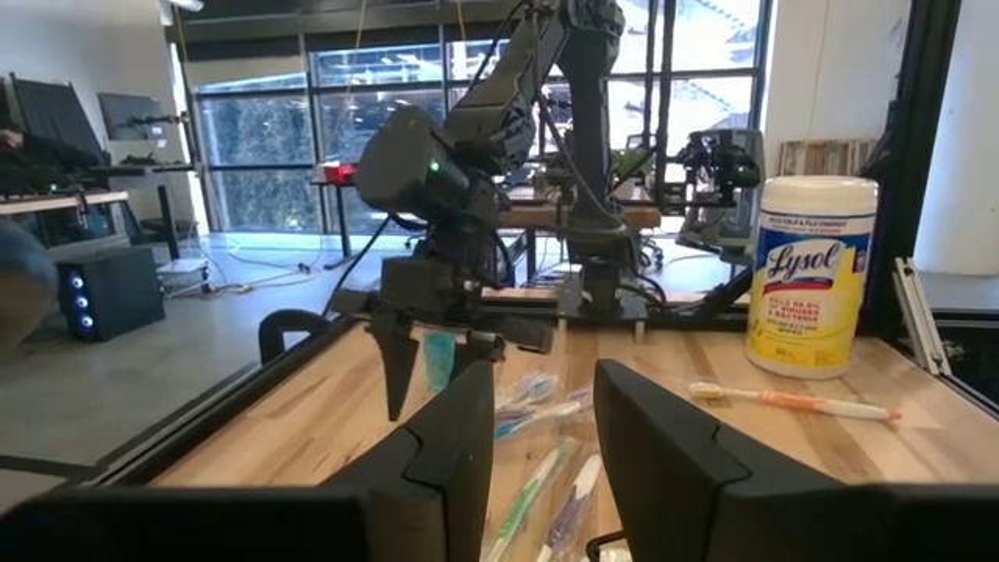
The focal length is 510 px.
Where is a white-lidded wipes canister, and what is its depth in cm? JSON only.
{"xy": [817, 208], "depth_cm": 50.4}
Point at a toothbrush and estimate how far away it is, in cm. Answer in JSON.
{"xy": [845, 408], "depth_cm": 47.6}
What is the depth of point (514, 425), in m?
0.461
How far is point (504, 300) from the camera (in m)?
0.805
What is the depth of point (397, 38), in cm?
469.0
